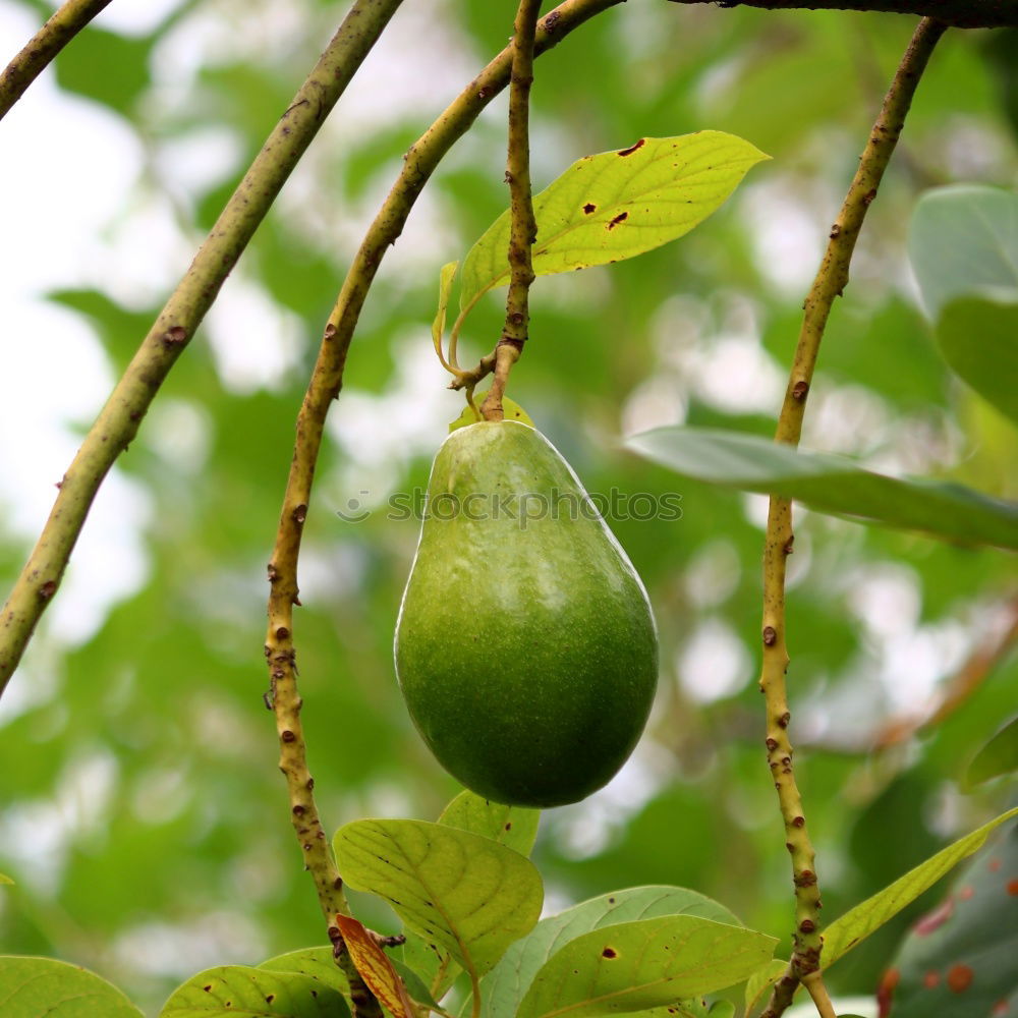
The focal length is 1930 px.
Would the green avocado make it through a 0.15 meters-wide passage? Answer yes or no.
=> Yes
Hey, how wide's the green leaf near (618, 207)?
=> About 0.036 meters
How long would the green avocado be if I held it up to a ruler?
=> About 0.127 meters
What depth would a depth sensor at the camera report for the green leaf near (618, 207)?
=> About 0.654 meters
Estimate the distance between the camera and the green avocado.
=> About 0.627 meters
